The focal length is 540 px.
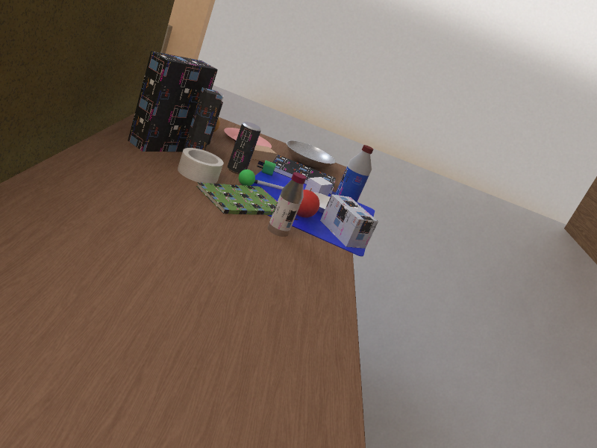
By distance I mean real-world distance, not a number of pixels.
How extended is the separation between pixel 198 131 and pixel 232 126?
496mm

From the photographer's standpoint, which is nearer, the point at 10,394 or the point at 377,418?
the point at 10,394

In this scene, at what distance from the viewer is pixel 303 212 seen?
1.303 meters

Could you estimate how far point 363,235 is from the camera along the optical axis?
1276mm

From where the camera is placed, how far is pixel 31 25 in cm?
98.2

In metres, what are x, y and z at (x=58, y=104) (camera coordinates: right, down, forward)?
(-0.540, -0.269, 1.212)

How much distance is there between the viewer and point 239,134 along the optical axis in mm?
1410

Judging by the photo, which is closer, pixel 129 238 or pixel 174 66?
pixel 129 238

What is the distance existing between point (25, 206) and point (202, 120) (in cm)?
54.5

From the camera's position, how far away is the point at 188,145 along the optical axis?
1390 mm

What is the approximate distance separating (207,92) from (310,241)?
452 millimetres

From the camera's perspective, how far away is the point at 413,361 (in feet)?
7.647

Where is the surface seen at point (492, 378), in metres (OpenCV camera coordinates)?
(0.884, 0.704, 2.452)

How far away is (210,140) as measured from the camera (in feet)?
5.150

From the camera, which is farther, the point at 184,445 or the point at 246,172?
the point at 246,172

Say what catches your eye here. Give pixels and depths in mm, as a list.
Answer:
- ball [246,178]: 1354 mm
- bowl [310,154]: 1855 mm
- box [169,101]: 1318 mm

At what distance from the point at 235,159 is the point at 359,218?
0.391m

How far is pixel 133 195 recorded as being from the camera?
1.103 meters
